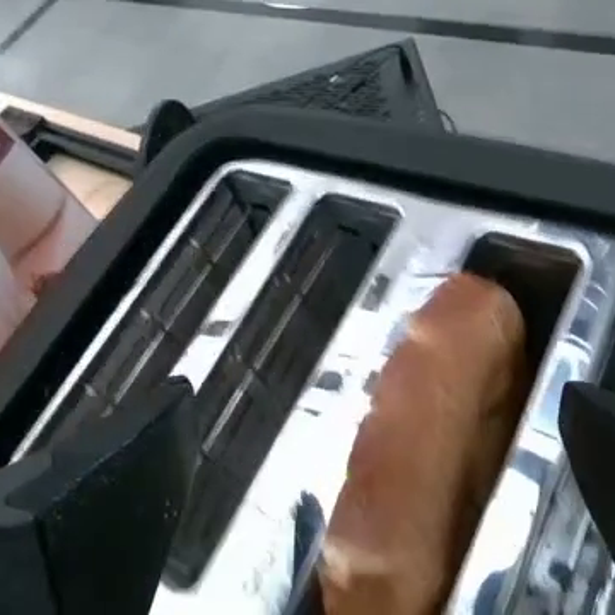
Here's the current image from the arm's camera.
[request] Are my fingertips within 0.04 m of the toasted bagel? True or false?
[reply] true
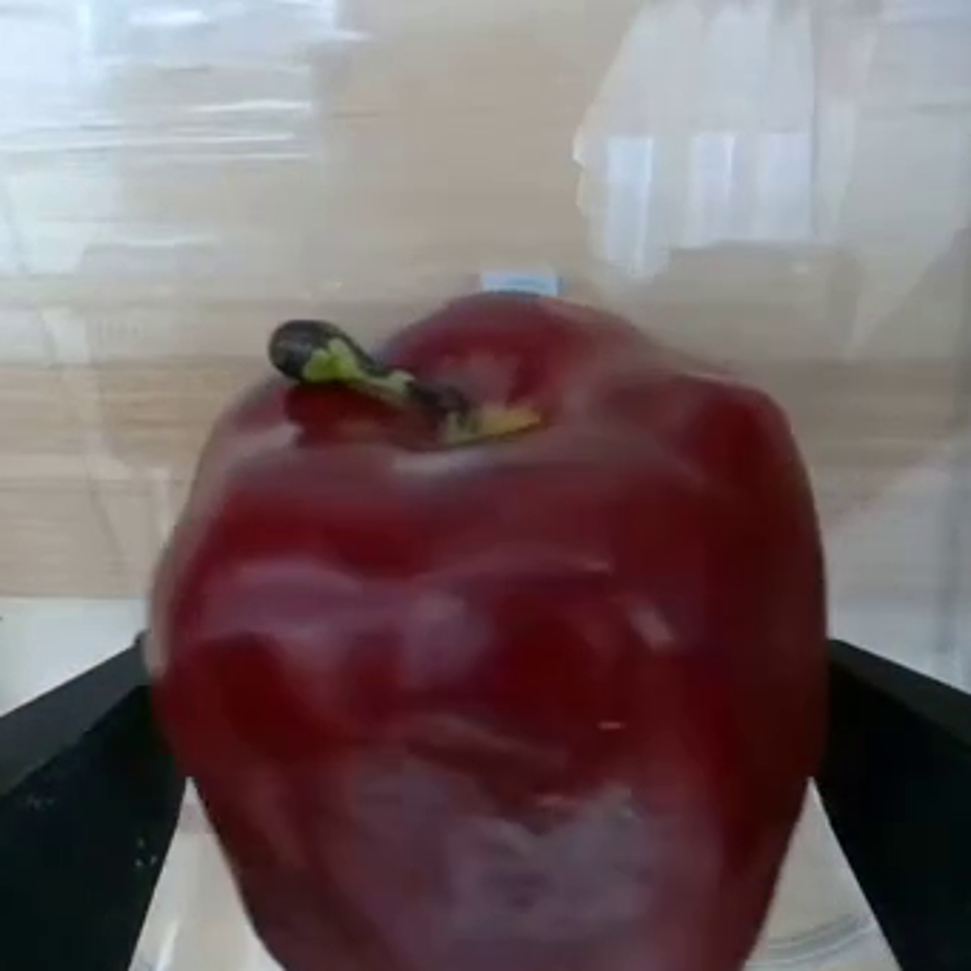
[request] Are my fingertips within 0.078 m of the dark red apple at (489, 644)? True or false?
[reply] true
